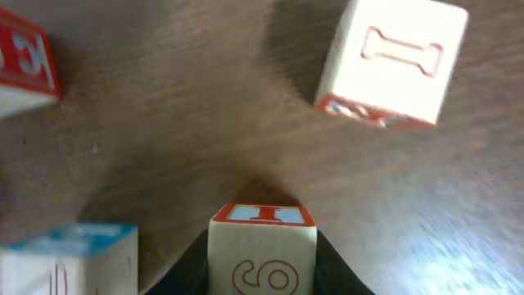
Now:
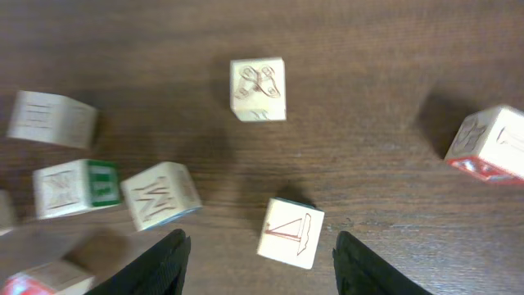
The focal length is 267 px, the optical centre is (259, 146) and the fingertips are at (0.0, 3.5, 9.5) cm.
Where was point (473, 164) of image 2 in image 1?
[345, 106]
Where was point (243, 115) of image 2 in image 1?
out of view
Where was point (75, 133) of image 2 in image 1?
out of view
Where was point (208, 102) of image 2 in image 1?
out of view
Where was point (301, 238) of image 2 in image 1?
out of view
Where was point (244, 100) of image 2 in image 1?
out of view
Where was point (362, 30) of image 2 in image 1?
out of view
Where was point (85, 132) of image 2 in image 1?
out of view
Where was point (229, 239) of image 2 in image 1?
out of view
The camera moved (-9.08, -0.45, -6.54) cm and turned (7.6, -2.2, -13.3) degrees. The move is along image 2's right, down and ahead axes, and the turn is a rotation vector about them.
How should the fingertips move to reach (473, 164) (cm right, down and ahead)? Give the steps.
Same point in image 1: (345, 106)
Lens distortion: small
Corrected for the turn = (345, 106) rotated by (-7.6, 2.2, 13.3) degrees = (359, 163)
Parallax in x = 359 − 473 = -114 px
Pixels from centre = 359 − 259 = 100 px
Depth = (focal length × move right − pixels from centre × move ahead) ÷ parallax = (267 × (-9.08) − 100 × (-6.54)) ÷ (-114) = (-2424.36 − (-654)) ÷ (-114) = -1770.36 ÷ (-114) = 15.5 cm
Right of the camera ≈ 12.6 cm
Down from the camera ≈ 1.0 cm
Offset = (right, down, depth) − fingertips = (12.6, 1.0, 15.5) − (0.0, 3.5, 9.5) = (12.6, -2.5, 6.0) cm
Between the fingers? no
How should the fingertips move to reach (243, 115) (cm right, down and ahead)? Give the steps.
Same point in image 1: out of view, so can't triangulate
Depth ≈ 16.7 cm
Right of the camera = (x − centre x) × depth ÷ focal length = (243 − 259) × 16.7 ÷ 267 = -1.0 cm
Down from the camera = (y − centre y) × depth ÷ focal length = (115 − 146) × 16.7 ÷ 267 = -1.9 cm
Offset = (right, down, depth) − fingertips = (-1.0, -1.9, 16.7) − (0.0, 3.5, 9.5) = (-1.0, -5.4, 7.2) cm
Between the fingers? no
